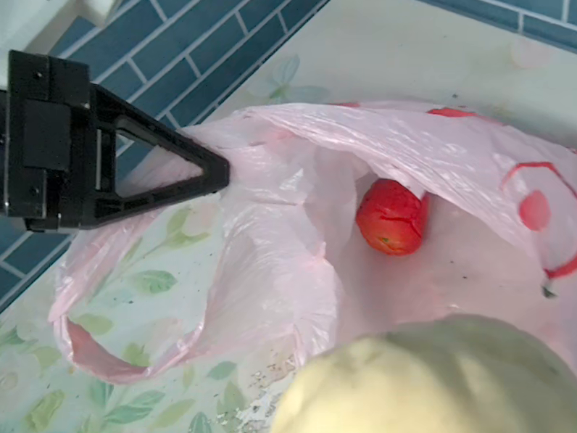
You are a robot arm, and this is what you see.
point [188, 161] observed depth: 30.9 centimeters
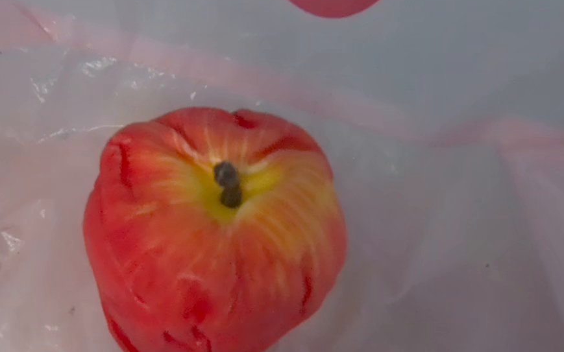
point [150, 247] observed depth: 10.7 centimeters
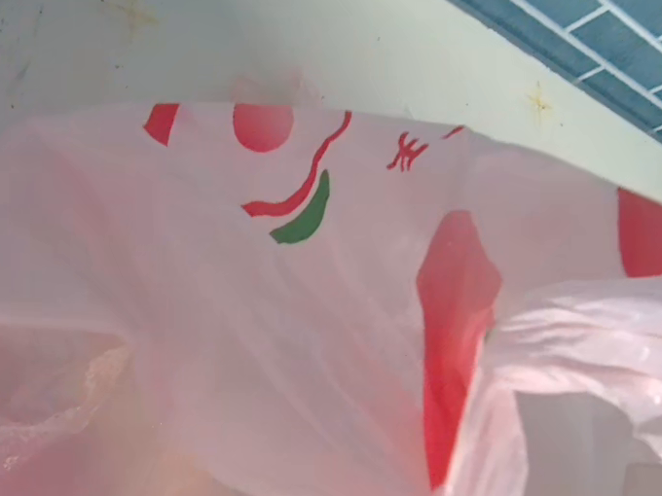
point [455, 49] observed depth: 49.2 centimeters
